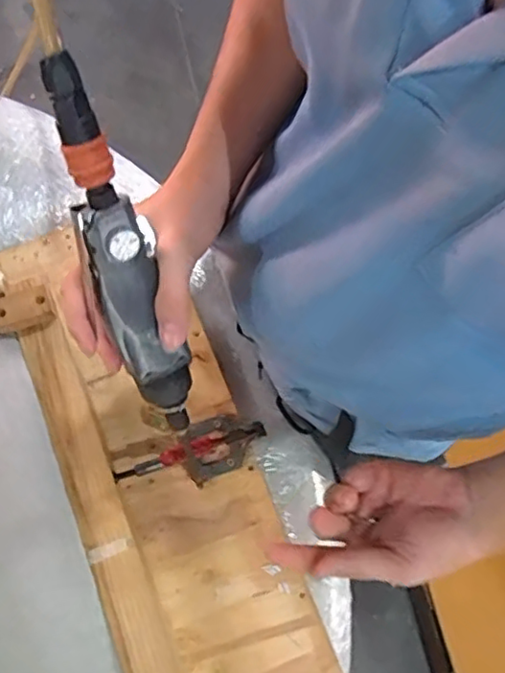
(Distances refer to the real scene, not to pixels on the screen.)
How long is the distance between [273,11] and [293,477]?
1.433ft

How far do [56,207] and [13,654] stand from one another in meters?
0.458

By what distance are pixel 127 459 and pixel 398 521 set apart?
0.275 meters

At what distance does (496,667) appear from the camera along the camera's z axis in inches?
48.61

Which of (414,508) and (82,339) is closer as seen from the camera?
(82,339)

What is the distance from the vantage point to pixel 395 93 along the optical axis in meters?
0.239

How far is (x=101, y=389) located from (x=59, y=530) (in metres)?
0.147

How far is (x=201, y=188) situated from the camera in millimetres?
427

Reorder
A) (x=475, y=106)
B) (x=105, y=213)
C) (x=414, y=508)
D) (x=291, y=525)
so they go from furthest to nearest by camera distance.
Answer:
(x=291, y=525) > (x=414, y=508) > (x=105, y=213) > (x=475, y=106)

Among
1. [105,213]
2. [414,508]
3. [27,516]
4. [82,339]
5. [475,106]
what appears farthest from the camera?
[27,516]

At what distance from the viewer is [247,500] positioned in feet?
2.027

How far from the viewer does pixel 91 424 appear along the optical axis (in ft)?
1.927

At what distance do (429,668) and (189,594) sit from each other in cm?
97.6

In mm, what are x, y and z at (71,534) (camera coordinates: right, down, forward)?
(-169, 183, 558)

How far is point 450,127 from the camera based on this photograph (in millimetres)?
230

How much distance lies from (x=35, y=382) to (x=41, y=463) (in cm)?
7.8

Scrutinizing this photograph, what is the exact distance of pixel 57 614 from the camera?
532mm

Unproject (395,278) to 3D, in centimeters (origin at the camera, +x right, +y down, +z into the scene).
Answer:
(6.7, -2.8, 30.9)

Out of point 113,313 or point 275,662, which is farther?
point 275,662

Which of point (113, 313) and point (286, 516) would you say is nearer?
point (113, 313)

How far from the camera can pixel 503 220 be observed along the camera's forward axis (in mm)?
229

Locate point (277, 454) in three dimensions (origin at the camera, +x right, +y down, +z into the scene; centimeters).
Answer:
(2.3, 12.5, 66.1)

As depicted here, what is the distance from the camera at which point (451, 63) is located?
0.705ft
